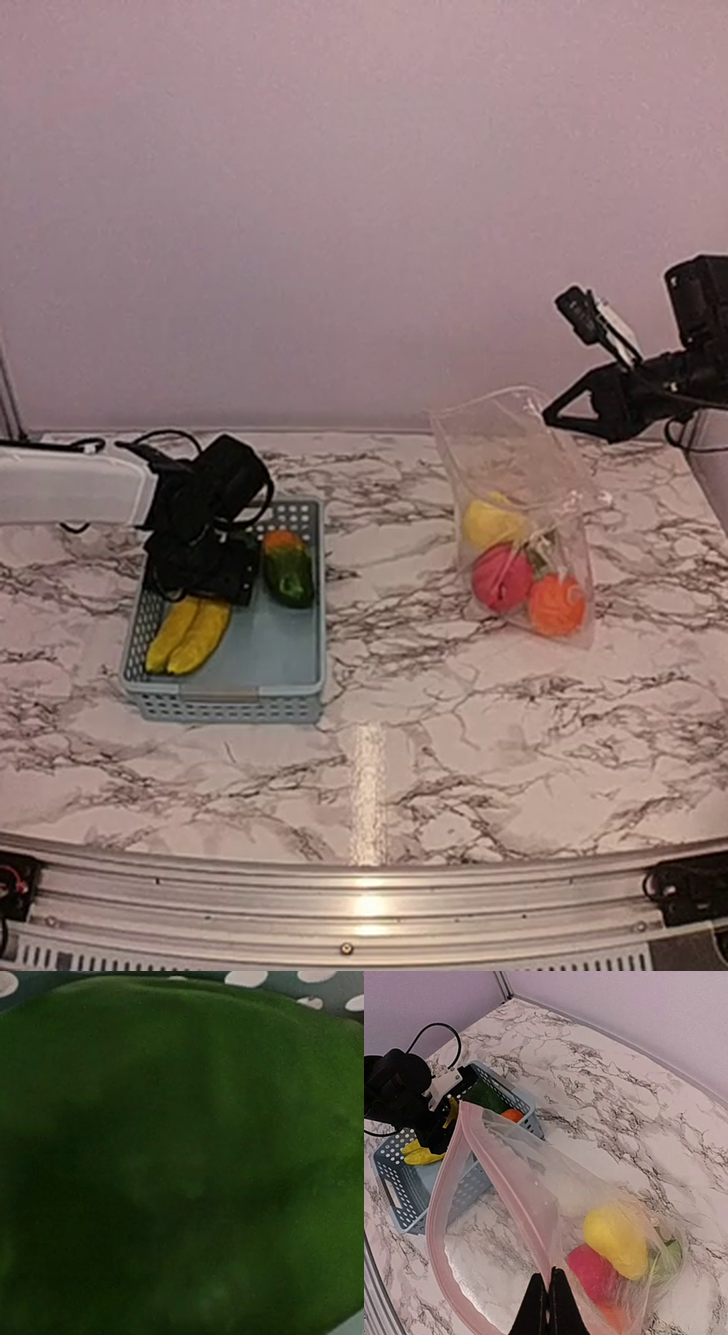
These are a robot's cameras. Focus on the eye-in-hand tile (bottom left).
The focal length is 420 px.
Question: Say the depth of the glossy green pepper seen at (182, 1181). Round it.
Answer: 5 cm

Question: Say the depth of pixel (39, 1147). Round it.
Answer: 5 cm

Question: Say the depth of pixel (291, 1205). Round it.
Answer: 6 cm

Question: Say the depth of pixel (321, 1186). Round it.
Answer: 6 cm

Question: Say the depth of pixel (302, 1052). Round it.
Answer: 6 cm

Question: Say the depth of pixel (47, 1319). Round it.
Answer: 5 cm

